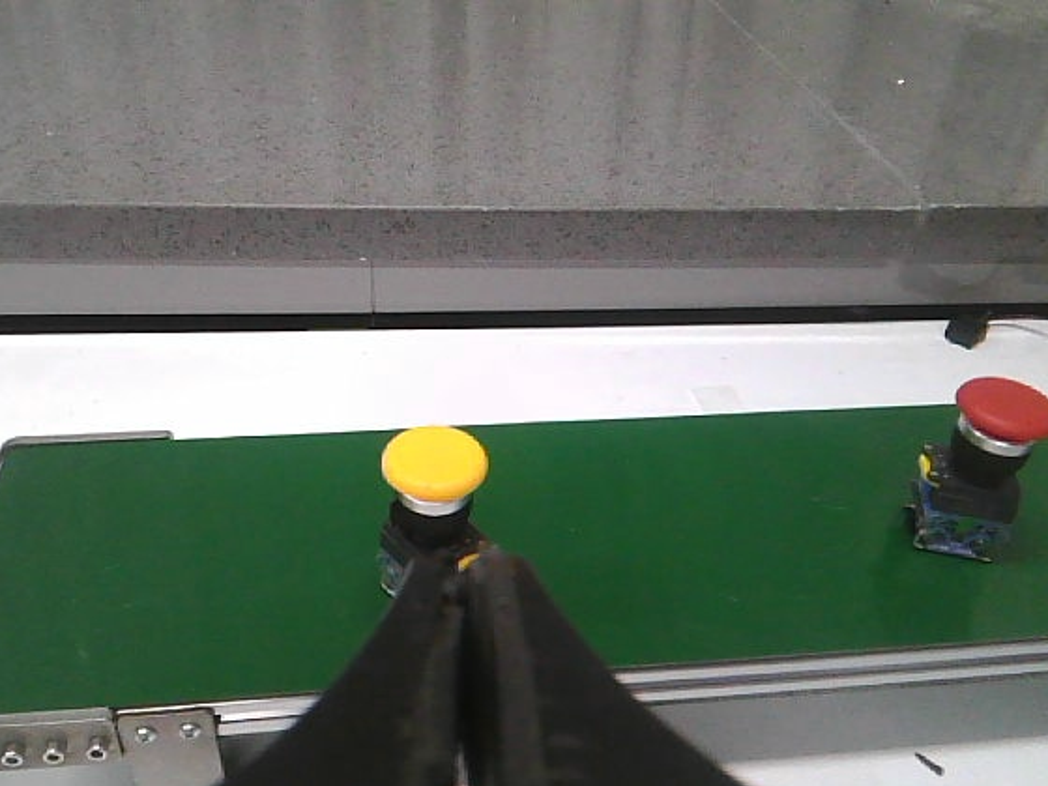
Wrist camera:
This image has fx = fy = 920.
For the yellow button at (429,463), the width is 39 millimetres.
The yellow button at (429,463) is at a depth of 340 millimetres.
